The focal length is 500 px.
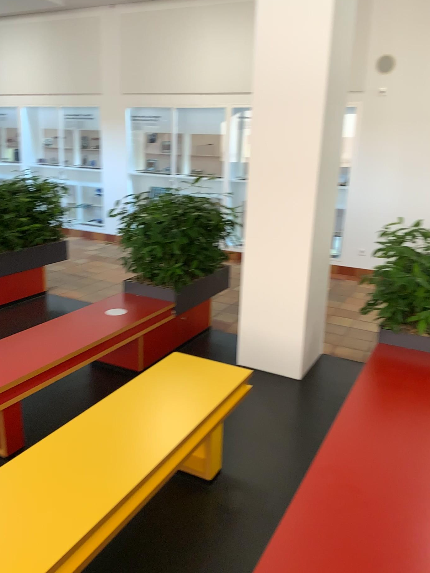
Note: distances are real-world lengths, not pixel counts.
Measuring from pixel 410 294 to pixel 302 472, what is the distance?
1270mm

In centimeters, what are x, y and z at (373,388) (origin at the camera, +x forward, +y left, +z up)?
(259, -81, -52)

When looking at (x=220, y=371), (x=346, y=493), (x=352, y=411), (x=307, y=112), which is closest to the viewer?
(x=346, y=493)

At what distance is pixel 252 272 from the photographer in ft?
11.9

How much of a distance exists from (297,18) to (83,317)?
2.38 meters

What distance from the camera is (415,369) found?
2.82m

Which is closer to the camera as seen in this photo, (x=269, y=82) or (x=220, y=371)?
(x=220, y=371)

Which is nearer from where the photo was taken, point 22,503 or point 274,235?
point 22,503

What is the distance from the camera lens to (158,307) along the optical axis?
380 centimetres

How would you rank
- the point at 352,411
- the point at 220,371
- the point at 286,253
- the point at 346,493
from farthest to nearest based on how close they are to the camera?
the point at 286,253, the point at 220,371, the point at 352,411, the point at 346,493

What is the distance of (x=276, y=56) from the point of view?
10.4ft

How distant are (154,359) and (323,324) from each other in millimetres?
1823

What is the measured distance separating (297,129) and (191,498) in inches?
89.2

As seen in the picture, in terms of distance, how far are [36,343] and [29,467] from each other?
1.23 metres

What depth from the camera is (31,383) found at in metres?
2.68

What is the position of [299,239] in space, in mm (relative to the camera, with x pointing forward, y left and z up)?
(3365, -573, 315)

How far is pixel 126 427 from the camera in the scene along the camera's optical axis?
2154mm

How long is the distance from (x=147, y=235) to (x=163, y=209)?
25cm

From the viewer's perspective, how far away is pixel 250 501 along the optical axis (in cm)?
239

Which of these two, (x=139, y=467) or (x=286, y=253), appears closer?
(x=139, y=467)

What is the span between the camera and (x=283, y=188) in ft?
11.0

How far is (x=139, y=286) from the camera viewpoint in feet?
13.2

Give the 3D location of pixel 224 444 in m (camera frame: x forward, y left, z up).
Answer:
(2.84, -0.05, -0.89)
